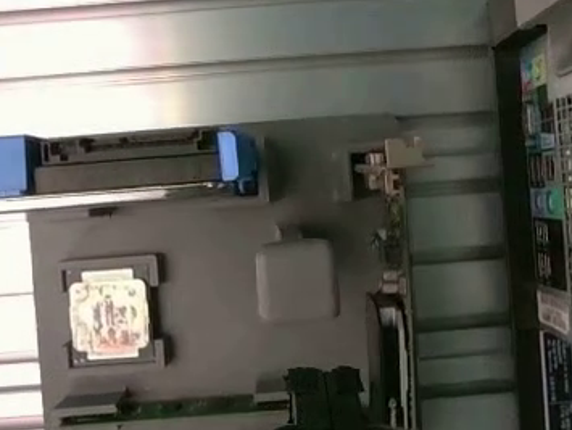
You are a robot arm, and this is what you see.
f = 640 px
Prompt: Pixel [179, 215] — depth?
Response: 0.364 m

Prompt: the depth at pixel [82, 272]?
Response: 0.354 m

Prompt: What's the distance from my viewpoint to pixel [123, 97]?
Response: 0.369 m

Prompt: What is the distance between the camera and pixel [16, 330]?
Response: 0.374 m

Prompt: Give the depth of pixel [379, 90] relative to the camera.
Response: 0.370 m

